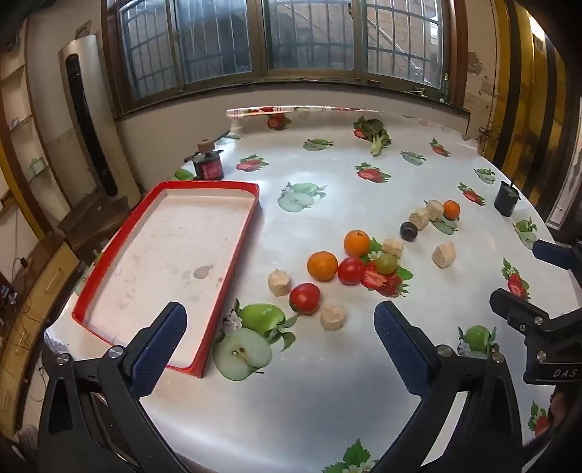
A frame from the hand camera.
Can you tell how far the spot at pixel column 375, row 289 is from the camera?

About 24.4 centimetres

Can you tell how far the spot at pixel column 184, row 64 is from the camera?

About 106.5 centimetres

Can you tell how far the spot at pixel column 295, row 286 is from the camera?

About 26.4 centimetres

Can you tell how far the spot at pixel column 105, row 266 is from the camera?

About 29.1 centimetres

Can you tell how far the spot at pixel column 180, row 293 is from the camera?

About 26.4 centimetres

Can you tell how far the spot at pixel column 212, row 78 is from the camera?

About 111.4 centimetres

